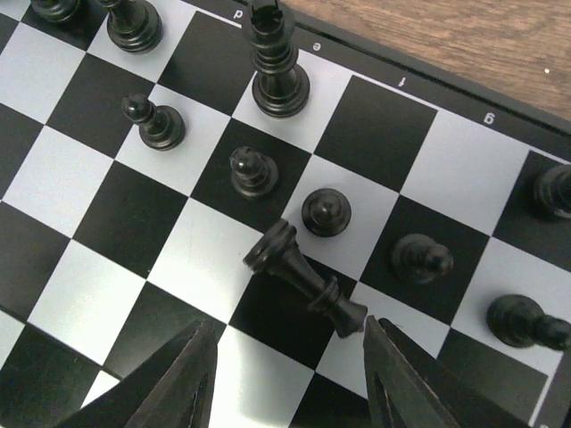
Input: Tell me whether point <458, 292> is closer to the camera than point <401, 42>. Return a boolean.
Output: true
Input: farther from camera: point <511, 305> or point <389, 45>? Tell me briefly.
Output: Point <389, 45> is further.
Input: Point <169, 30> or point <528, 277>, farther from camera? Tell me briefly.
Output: Point <169, 30> is the farther one.
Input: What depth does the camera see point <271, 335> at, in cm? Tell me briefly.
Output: Estimated at 11.2 centimetres.
